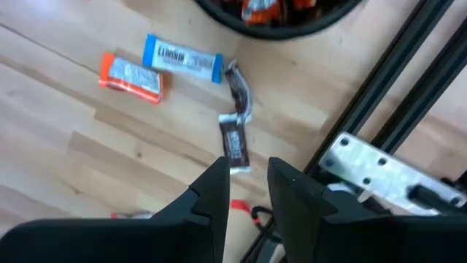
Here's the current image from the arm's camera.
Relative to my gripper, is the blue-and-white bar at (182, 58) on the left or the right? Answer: Left
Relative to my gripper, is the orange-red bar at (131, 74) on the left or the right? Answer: Left
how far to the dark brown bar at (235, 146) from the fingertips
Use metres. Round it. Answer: ~0.19 metres
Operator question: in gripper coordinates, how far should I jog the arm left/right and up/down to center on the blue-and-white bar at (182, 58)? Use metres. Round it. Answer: Left: 0.07 metres, up: 0.04 metres
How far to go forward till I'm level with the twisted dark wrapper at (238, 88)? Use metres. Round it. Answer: ~0.17 metres
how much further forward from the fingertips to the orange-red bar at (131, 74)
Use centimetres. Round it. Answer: ~18 centimetres
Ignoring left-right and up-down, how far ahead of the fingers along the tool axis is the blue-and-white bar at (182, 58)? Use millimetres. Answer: ~181 millimetres
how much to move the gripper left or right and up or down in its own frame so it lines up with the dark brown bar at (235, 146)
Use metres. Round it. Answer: Left: 0.01 metres, down: 0.07 metres
